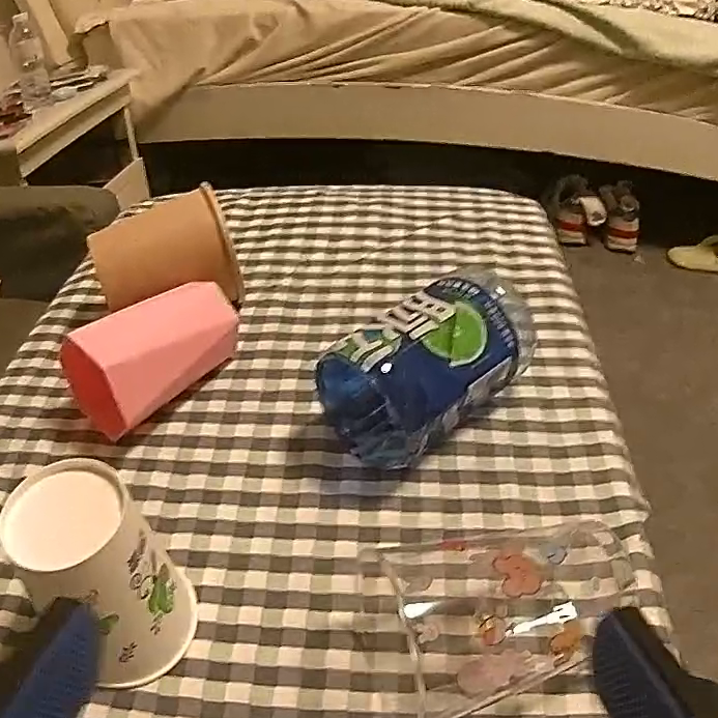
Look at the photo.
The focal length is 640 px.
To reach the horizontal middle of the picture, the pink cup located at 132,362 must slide right.
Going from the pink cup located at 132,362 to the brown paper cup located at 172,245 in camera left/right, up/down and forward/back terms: 0.4cm right, 8.0cm up and 5.7cm forward.
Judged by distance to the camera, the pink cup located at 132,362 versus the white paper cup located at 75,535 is farther.
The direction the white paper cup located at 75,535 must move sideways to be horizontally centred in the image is right.
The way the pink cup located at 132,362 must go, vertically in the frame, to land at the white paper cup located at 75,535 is down.
